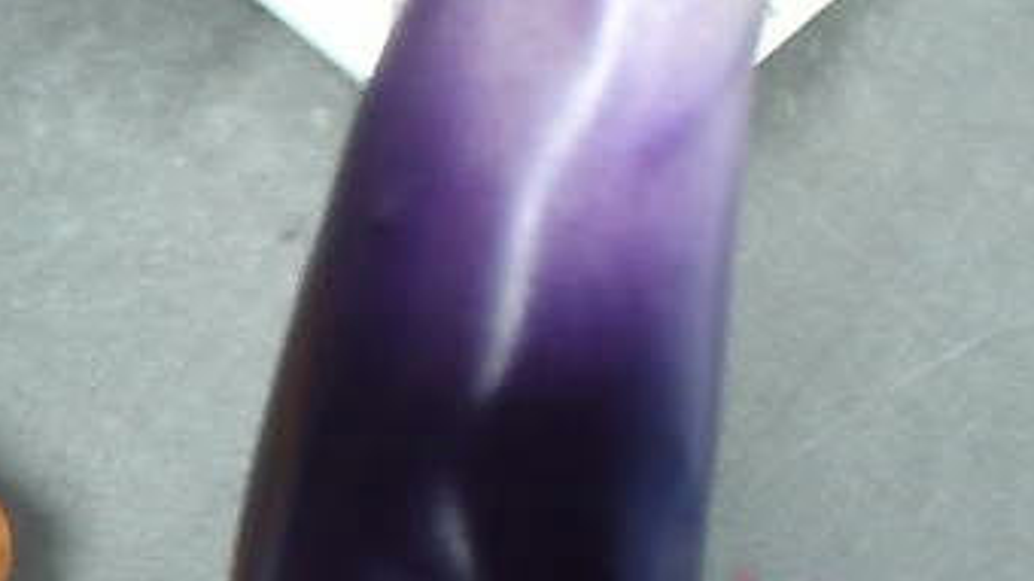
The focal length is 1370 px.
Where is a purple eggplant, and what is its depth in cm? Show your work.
Position in the image: (503, 433)
Edges: (301, 288), (724, 334)
Size in the image = sqrt((724 - 301)**2 + (334 - 288)**2) = 425 px
True size ~ 3.0 cm
Depth = focal length * true size / size in the image = 1370 * 3.0 / 425 = 9.7 cm
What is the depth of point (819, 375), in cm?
47.1
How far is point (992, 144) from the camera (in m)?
0.53
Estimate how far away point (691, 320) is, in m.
0.10
